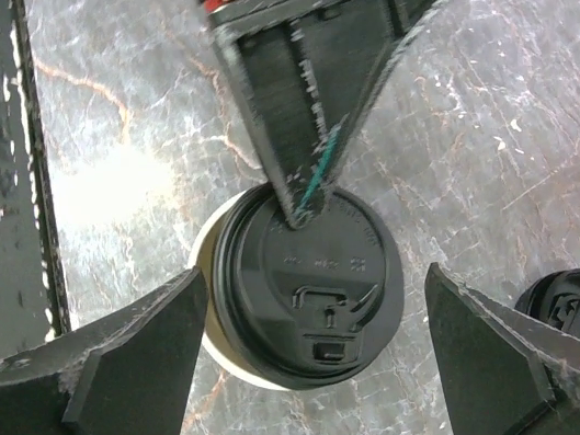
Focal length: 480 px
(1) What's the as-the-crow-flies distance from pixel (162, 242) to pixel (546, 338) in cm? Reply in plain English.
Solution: It's about 25.1 cm.
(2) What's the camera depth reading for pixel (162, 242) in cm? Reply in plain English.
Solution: I'd estimate 30.3 cm.
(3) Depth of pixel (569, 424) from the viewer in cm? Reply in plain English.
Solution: It's 6.3 cm away.
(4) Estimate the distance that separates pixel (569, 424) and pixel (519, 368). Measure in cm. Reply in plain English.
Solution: Roughly 1.6 cm in a straight line.
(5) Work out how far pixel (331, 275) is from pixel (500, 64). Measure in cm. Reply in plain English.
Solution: I get 30.3 cm.
